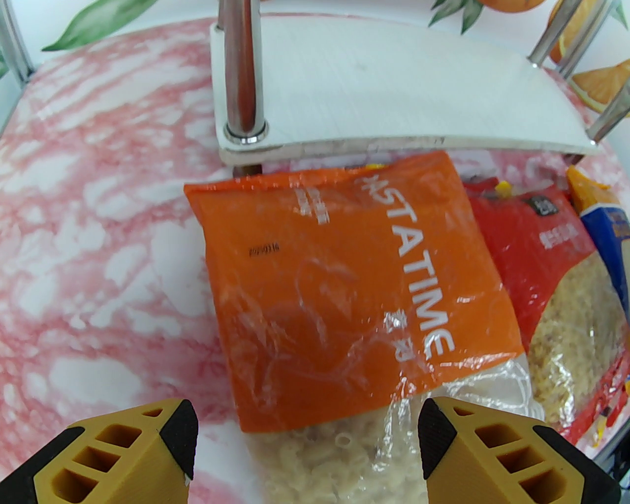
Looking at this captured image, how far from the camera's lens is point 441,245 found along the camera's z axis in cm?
16.4

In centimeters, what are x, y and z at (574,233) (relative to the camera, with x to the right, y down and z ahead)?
(23.2, -1.8, 21.2)

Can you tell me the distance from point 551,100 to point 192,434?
513 mm

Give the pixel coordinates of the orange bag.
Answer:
(344,275)

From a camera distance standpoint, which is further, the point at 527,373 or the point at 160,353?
the point at 160,353

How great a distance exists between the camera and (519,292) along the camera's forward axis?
0.186 meters

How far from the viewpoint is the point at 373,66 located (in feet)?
0.855

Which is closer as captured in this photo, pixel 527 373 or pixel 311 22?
pixel 527 373

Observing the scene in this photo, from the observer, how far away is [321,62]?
253mm

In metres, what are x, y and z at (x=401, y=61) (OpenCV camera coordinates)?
(0.094, -0.188, 0.273)

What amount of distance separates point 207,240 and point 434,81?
0.826 ft

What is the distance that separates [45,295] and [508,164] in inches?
19.56

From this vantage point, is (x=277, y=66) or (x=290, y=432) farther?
(x=277, y=66)

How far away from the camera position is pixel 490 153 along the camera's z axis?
0.330m

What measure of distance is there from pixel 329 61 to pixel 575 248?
0.868 ft

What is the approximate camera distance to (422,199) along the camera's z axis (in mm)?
177

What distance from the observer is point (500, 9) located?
415 mm

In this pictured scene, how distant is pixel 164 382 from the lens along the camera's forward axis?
202 millimetres
